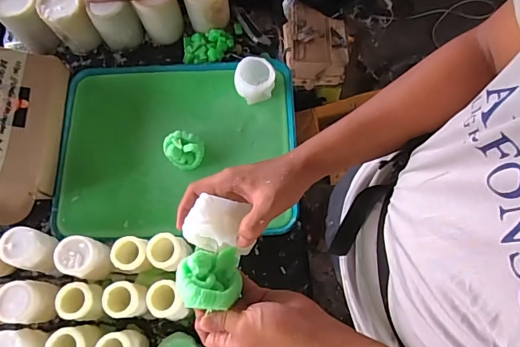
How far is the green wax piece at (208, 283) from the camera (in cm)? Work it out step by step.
Edges: (175, 279), (242, 279)
Real span ≈ 7.1 cm
Span in the image = 242 − 175 = 67 px
Focal length ≈ 410 px
Distance = focal length × real span / span in the image = 410 × 7.1 / 67 = 43.4 cm
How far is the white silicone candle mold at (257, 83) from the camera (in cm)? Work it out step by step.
Edges: (252, 56), (252, 105)
Real span ≈ 9.2 cm
Span in the image = 105 − 56 = 49 px
Distance = focal length × real span / span in the image = 410 × 9.2 / 49 = 77.0 cm
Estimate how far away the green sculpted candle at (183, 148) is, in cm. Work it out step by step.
Edges: (162, 150), (204, 150)
Real span ≈ 7.5 cm
Span in the image = 204 − 162 = 42 px
Distance = focal length × real span / span in the image = 410 × 7.5 / 42 = 73.2 cm
